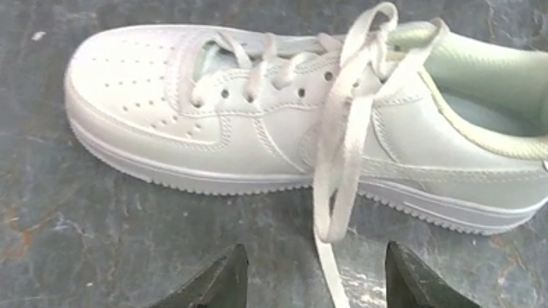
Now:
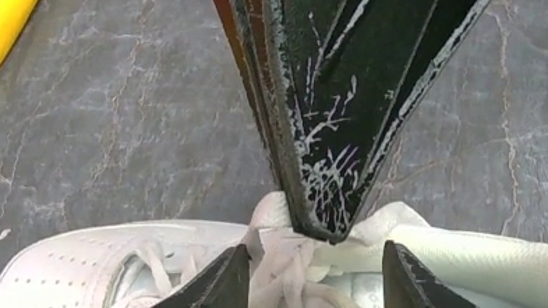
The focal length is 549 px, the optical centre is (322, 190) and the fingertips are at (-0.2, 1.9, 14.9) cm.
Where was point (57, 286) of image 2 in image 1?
[138, 64]
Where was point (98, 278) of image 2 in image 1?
[181, 57]
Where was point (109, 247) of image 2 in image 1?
[182, 36]
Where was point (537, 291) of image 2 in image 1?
[533, 82]
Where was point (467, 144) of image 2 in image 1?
[456, 1]
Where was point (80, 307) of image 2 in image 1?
[166, 80]
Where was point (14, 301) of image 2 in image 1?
[94, 76]
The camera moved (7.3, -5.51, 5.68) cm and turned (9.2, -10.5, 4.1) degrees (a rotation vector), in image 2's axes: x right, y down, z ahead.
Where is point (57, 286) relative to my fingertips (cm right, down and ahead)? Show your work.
Same point in image 1: (138, 64)
Lens distortion: small
With the camera's turn undone = (138, 64) rotated by (-9.2, 10.5, -4.1) degrees = (242, 167)
Shift in x = 242 - 57 = 185 px
Pixels from centre = 242 - 322 = -80 px
Depth = (focal length * move right - pixels from centre * move ahead) / shift = (549 * 7.3 - (-80) * 5.68) / 185 = (4007.7 - (-454.4)) / 185 = 4462.1 / 185 = 24.1 cm
Right of the camera = (x - centre x) * depth / focal length = (57 - 322) * 24.1 / 549 = -11.6 cm
Down from the camera = (y - centre y) * depth / focal length = (286 - 190) * 24.1 / 549 = 4.2 cm
From the fingertips = (right, down, depth) - fingertips = (-11.6, 4.2, 24.1) - (-0.2, 1.9, 14.9) = (-11.4, 2.3, 9.2) cm
Between the fingers? no
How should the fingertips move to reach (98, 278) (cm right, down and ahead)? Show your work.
Same point in image 1: (181, 57)
Lens distortion: small
With the camera's turn undone = (181, 57) rotated by (-9.2, 10.5, -4.1) degrees = (281, 157)
Shift in x = 281 - 98 = 183 px
Pixels from centre = 281 - 322 = -41 px
Depth = (focal length * move right - pixels from centre * move ahead) / shift = (549 * 7.3 - (-41) * 5.68) / 183 = (4007.7 - (-232.88)) / 183 = 4240.58 / 183 = 23.2 cm
Right of the camera = (x - centre x) * depth / focal length = (98 - 322) * 23.2 / 549 = -9.5 cm
Down from the camera = (y - centre y) * depth / focal length = (278 - 190) * 23.2 / 549 = 3.7 cm
From the fingertips = (right, down, depth) - fingertips = (-9.5, 3.7, 23.2) - (-0.2, 1.9, 14.9) = (-9.3, 1.8, 8.3) cm
Between the fingers? no
